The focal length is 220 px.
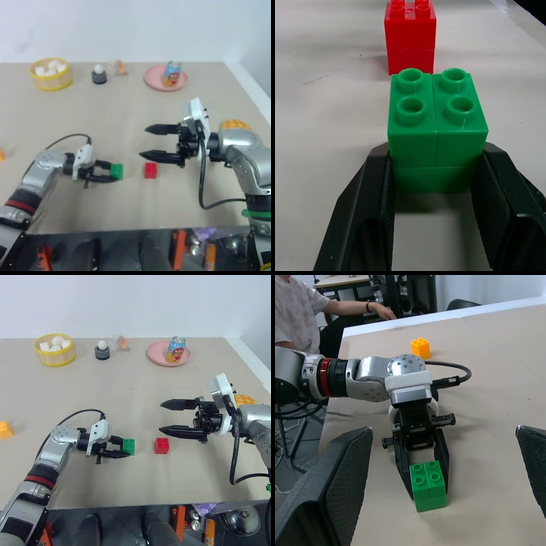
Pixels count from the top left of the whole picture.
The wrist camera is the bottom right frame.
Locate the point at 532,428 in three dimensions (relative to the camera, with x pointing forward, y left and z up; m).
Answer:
(0.091, -0.051, -0.008)

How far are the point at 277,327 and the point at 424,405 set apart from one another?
922 millimetres

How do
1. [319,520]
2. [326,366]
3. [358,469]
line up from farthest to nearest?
[326,366], [358,469], [319,520]

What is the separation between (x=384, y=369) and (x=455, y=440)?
138 mm

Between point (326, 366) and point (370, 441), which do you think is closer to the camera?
point (370, 441)

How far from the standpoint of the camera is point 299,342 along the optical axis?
977 millimetres

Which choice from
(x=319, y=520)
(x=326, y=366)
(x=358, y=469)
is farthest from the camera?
(x=326, y=366)

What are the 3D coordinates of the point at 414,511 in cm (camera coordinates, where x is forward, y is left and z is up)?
(23.5, -0.4, -10.7)

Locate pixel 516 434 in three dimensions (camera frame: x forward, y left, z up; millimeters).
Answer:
(100, -49, -11)

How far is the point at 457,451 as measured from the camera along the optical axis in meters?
0.29

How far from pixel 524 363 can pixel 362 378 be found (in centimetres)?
34.6

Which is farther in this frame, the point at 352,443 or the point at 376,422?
the point at 376,422

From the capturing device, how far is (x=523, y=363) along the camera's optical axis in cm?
45.6

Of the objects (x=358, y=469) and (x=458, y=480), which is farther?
(x=458, y=480)

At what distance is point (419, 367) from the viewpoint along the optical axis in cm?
28.3

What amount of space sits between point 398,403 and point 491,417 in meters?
0.15

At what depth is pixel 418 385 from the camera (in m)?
0.27

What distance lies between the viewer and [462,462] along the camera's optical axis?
0.28 metres

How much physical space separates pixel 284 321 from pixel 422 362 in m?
0.90

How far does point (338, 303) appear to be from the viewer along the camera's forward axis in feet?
3.42

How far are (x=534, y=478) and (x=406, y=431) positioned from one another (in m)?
0.20

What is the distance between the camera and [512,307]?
0.80m

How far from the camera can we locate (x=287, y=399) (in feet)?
1.05
